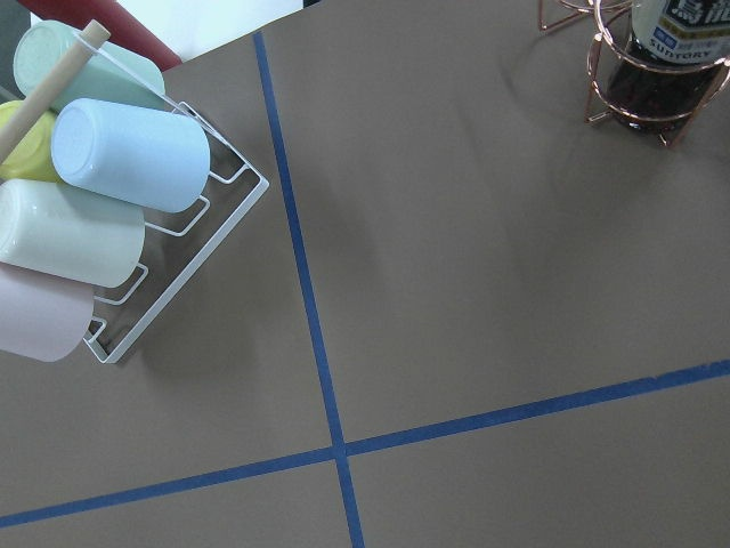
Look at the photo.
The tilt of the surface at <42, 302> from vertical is 25 deg.
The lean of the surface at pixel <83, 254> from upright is 28 deg.
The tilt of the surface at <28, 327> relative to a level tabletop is 67 deg.
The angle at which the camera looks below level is 70 deg.
